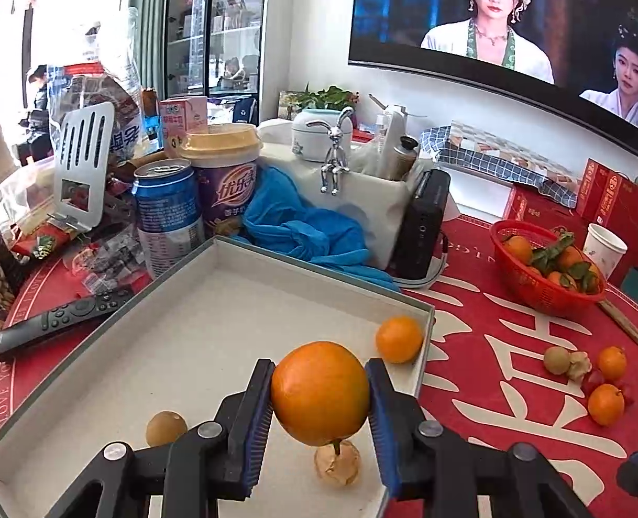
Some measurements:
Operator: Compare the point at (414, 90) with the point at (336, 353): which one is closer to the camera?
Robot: the point at (336, 353)
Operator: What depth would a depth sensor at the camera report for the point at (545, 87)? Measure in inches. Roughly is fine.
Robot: 49 inches
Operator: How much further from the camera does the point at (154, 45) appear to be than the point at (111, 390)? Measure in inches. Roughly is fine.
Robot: 63 inches
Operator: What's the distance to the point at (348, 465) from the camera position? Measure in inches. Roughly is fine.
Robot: 6 inches
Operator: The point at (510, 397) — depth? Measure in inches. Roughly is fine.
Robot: 8 inches
